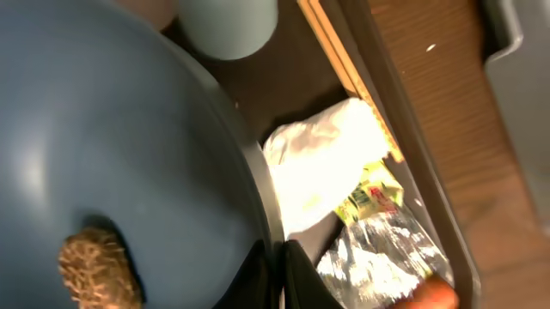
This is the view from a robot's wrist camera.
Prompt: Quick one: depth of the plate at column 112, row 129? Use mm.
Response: 116 millimetres

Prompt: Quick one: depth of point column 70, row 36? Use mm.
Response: 98 millimetres

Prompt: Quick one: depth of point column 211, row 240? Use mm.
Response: 118 millimetres

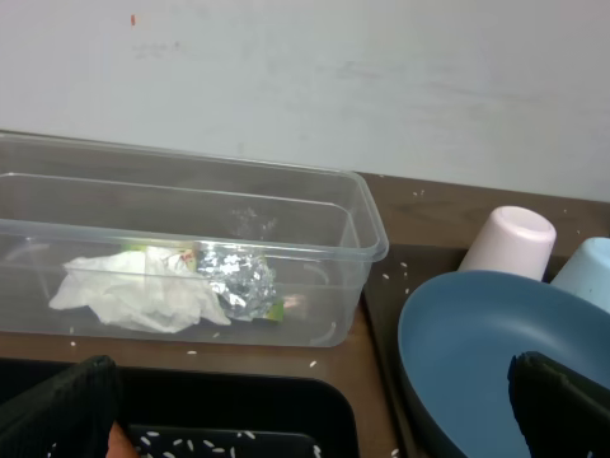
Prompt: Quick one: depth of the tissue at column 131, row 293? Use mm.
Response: 272 millimetres

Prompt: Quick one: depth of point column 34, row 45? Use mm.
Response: 516 millimetres

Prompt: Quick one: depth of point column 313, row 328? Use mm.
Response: 303 millimetres

